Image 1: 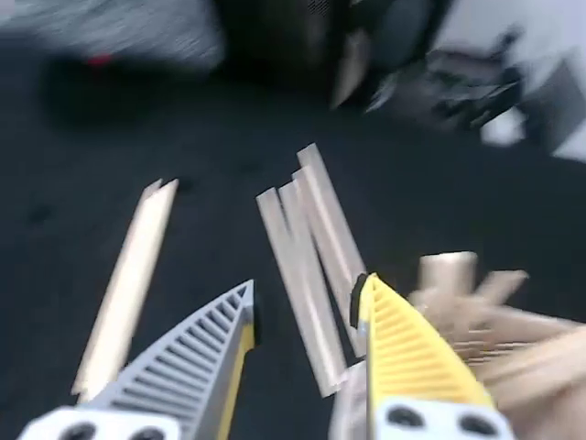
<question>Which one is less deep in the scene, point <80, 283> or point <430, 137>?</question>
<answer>Point <80, 283></answer>
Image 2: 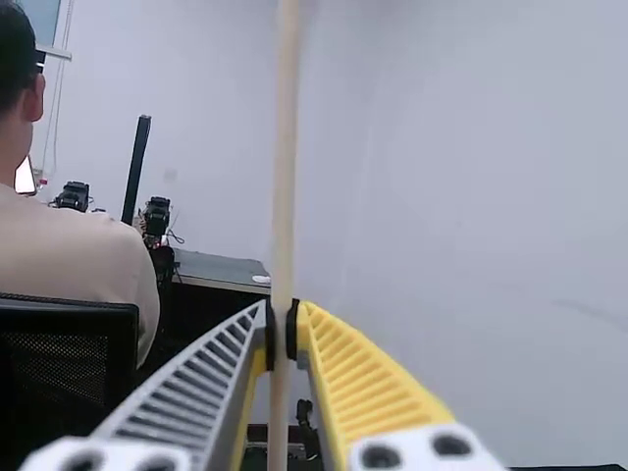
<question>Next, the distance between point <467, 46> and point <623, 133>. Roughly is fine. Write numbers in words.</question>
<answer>Five hundred forty-four millimetres</answer>
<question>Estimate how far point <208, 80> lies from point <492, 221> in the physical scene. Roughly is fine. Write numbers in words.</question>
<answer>One thousand one hundred ninety-seven millimetres</answer>
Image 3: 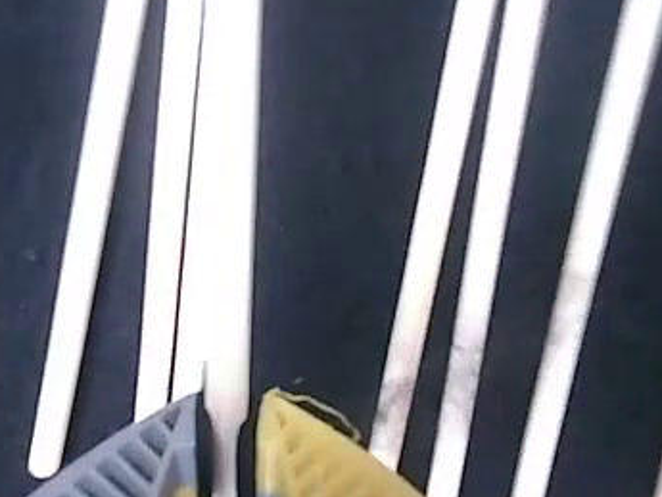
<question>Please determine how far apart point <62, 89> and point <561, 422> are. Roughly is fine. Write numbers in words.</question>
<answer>One hundred nine millimetres</answer>
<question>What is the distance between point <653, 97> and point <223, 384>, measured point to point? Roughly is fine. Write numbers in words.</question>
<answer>Eighty-nine millimetres</answer>
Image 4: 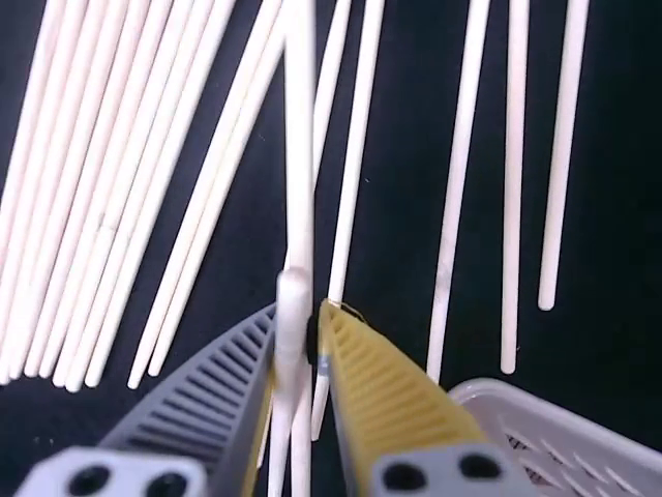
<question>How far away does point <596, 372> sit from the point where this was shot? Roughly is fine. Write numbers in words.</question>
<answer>One hundred ninety-five millimetres</answer>
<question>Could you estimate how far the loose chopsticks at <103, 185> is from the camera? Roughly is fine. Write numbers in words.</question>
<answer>One hundred fifty-nine millimetres</answer>
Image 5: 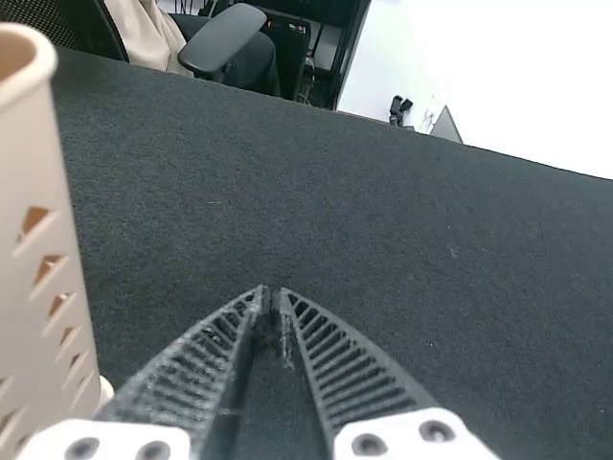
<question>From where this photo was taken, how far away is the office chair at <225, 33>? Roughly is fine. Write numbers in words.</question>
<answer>Seven hundred eighty-seven millimetres</answer>
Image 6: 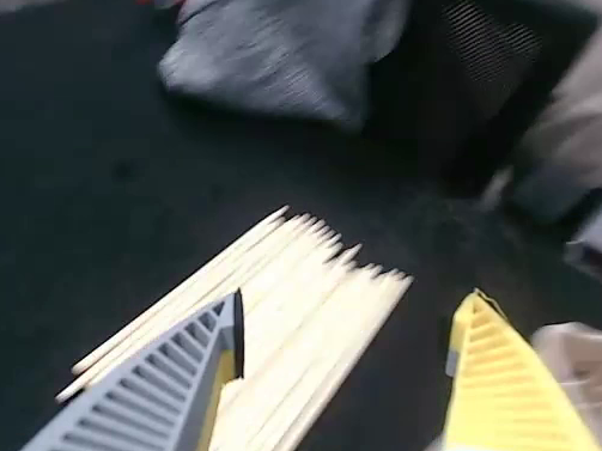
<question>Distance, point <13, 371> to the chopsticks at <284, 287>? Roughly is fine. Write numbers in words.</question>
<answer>One hundred sixty-six millimetres</answer>
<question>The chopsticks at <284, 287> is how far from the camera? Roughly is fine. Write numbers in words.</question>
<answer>Three hundred sixty-three millimetres</answer>
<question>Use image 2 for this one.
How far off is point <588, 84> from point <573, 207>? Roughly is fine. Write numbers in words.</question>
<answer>Two hundred forty-six millimetres</answer>
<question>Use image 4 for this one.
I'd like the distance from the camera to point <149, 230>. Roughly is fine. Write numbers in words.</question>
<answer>One hundred sixty-six millimetres</answer>
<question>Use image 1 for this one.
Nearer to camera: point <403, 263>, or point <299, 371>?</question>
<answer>Point <299, 371></answer>
